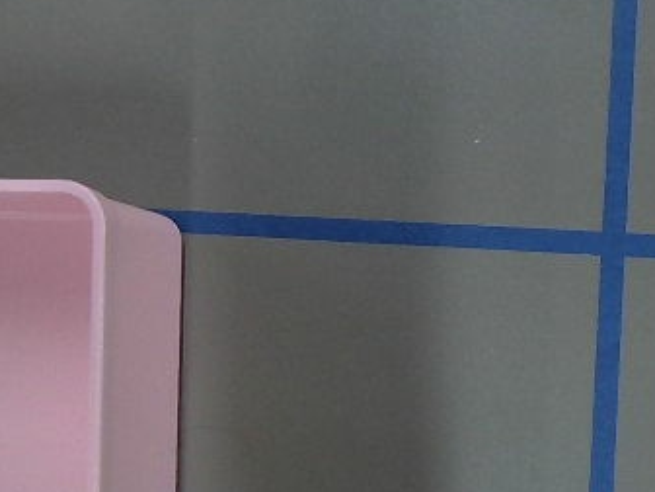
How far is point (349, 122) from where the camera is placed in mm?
396

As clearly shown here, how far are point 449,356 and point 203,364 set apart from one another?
10.9 cm

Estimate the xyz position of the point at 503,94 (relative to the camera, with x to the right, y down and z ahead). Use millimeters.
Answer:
(76, -66, 384)

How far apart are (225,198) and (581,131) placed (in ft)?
0.52

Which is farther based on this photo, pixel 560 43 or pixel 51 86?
pixel 51 86

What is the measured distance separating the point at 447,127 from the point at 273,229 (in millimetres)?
89

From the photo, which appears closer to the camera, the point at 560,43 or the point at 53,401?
the point at 560,43

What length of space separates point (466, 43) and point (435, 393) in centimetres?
15.3

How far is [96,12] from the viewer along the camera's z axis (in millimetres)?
417

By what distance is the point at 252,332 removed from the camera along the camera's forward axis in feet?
1.33

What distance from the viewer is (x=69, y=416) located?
41.7 cm

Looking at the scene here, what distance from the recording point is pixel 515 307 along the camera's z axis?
385 millimetres

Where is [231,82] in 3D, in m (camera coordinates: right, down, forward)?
(-0.043, -0.073, 0.406)

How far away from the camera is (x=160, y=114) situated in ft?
1.35

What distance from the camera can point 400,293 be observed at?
1.291ft

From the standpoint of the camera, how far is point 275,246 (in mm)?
403

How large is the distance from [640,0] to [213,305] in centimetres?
22.9

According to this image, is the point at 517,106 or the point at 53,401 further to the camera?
the point at 53,401

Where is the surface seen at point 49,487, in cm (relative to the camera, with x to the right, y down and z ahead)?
(-12.3, 10.7, 41.9)

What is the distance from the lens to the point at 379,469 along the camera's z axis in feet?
1.30
